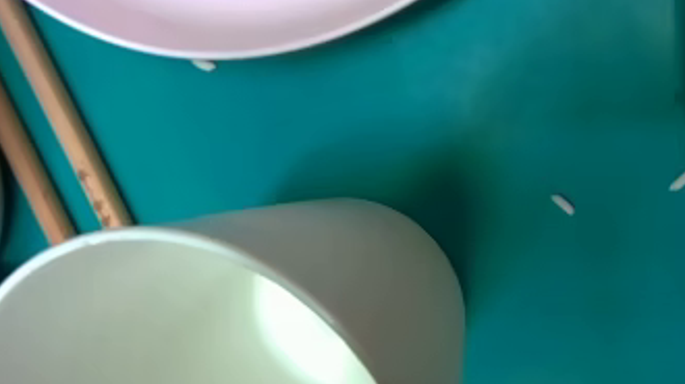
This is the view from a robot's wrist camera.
Give the depth of the surface at (275, 214) relative to the camera.
(1) 0.558 m
(2) 0.118 m
(3) 0.054 m
(4) 0.256 m
(2) 0.118 m
Which is the more distant of the surface at (135, 260) and the surface at (495, 376)?
(1) the surface at (135, 260)
(2) the surface at (495, 376)
(2) the surface at (495, 376)
How far is the surface at (553, 59) from me, looking through this camera?
(1) 0.078 m
(2) 0.149 m
(3) 0.040 m
(2) 0.149 m
Taking 0.09 m as the threshold, is the surface at (501, 9) beyond it from the camera?
(1) Yes
(2) No
(1) Yes
what is distance of the surface at (335, 3) to the camera
(1) 0.155 m
(2) 0.078 m
(1) 0.155 m
Measure the surface at (501, 9) to the surface at (445, 59), straight line.
0.017 m.
Length of the straight line joining the surface at (495, 376) and the surface at (335, 3)?
(1) 0.175 m
(2) 0.098 m
(2) 0.098 m
is the surface at (445, 59) further away than 0.08 m from cam
(1) Yes
(2) No
(1) Yes
